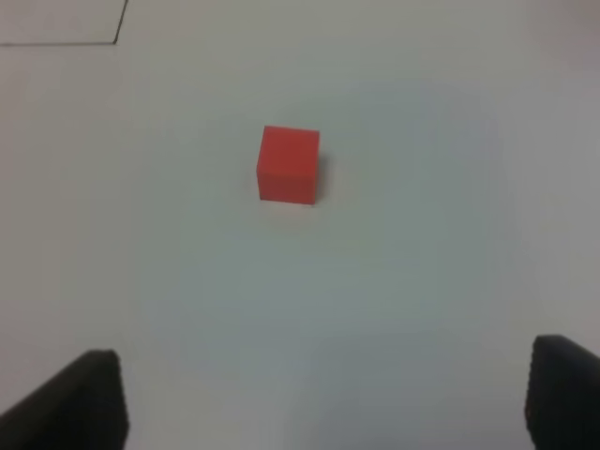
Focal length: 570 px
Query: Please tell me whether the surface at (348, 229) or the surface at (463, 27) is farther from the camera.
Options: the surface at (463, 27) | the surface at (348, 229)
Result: the surface at (463, 27)
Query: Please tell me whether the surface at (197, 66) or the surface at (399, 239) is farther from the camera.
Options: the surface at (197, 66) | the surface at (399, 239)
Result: the surface at (197, 66)
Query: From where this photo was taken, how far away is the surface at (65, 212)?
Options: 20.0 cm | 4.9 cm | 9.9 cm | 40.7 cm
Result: 40.7 cm
